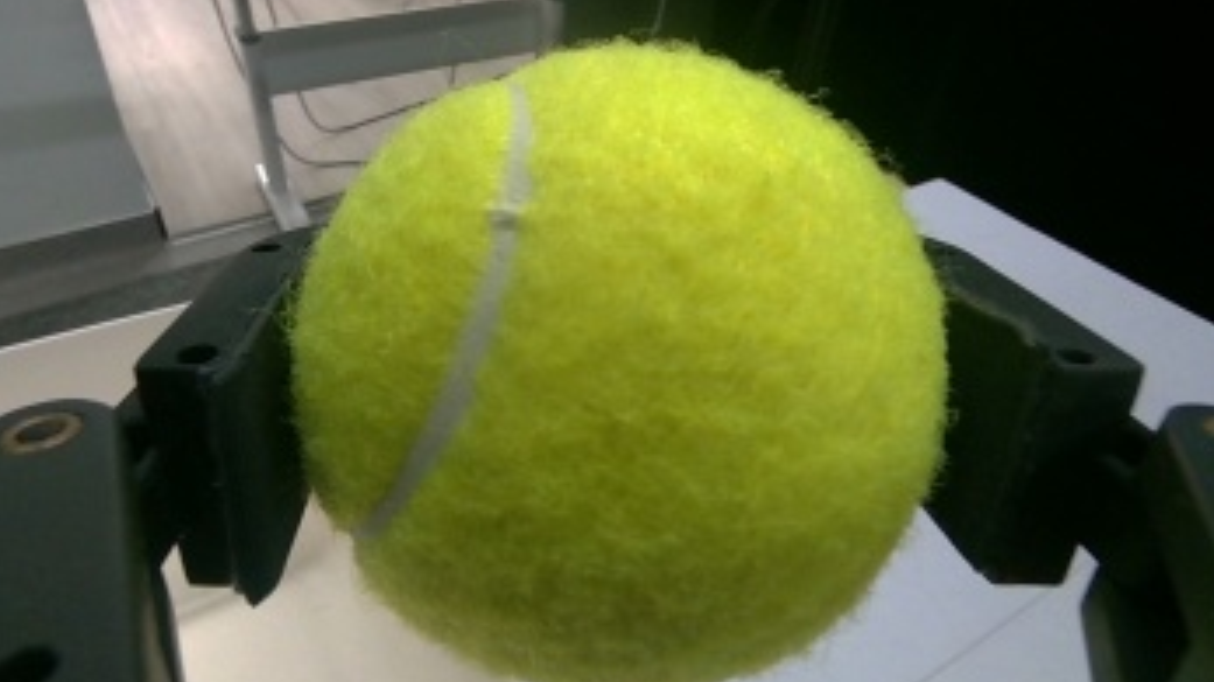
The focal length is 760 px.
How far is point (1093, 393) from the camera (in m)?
0.08
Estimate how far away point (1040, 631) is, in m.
0.35
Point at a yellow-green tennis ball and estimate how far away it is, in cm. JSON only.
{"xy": [620, 365], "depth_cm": 6.5}
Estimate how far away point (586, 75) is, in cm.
7.5
